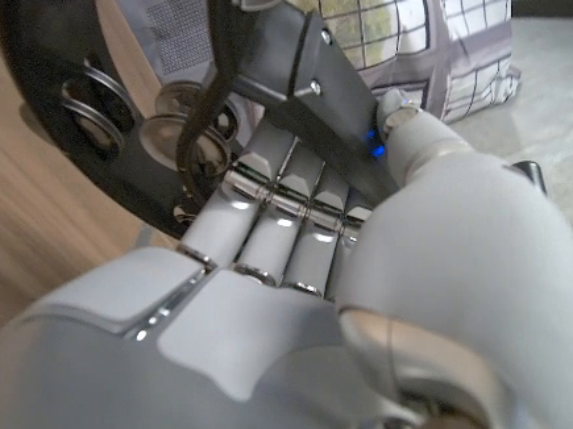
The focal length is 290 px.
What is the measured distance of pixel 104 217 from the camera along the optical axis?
1.024ft

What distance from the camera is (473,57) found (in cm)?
65.4

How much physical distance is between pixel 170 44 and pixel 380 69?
1.392 feet

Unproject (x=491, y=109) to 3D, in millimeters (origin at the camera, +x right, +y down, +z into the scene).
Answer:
(569, -269, 743)

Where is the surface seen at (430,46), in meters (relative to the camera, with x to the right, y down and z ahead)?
(0.315, -0.339, 0.606)

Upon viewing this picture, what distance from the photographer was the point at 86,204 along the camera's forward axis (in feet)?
0.962

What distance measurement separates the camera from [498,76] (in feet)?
2.314

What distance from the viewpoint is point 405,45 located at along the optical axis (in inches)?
23.04

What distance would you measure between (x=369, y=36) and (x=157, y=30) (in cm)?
40.7

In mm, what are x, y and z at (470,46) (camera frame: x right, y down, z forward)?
(439, -370, 647)

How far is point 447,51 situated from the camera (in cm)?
62.8

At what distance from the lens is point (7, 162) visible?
23.1 centimetres

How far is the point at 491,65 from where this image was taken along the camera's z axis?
0.680m

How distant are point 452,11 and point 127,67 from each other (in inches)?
25.94

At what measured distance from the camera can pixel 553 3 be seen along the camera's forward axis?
114.8cm

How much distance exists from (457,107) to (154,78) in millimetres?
719

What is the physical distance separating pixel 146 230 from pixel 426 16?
0.634 metres
